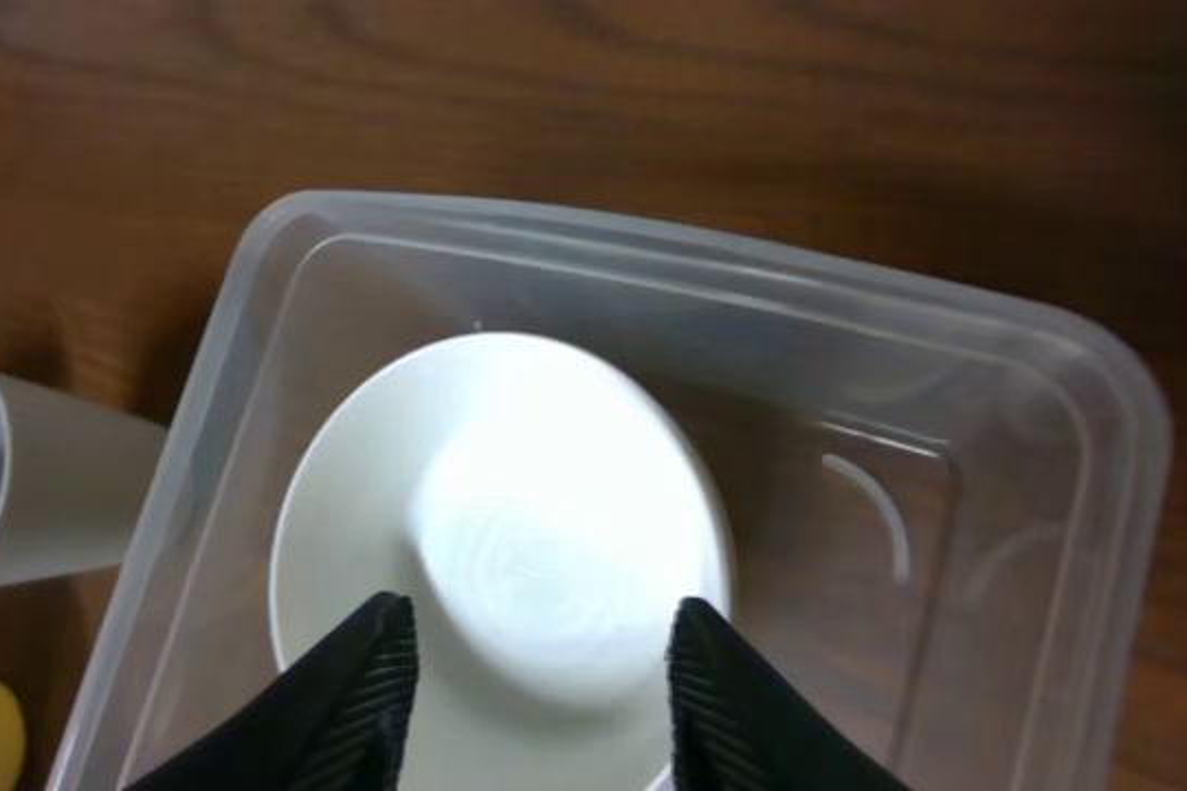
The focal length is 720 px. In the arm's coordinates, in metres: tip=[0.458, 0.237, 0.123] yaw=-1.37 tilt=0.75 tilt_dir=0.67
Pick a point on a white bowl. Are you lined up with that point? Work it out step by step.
White bowl: at (506, 517)
Where the gripper would land if it went straight down: (708, 601)
Offset right in the picture ≈ -0.051 m
Offset up in the picture ≈ 0.025 m
Picture right, in the arm's axes = (cos(yaw), sin(yaw)) = (cos(-1.37), sin(-1.37)) = (0.199, -0.980)
Picture up, in the arm's axes = (-sin(yaw), cos(yaw)) = (0.980, 0.199)
Move = offset right × picture right + offset up × picture up = -0.051 × (0.199, -0.980) + 0.025 × (0.980, 0.199) = (0.014, 0.055) m
Goal = tip + move = (0.458, 0.237) + (0.014, 0.055) = (0.472, 0.292) m
Distance to move = √(0.014² + 0.055²) = 0.057 m
Lined up (within 0.02 m)? 0.057 ≥ 0.02, so no
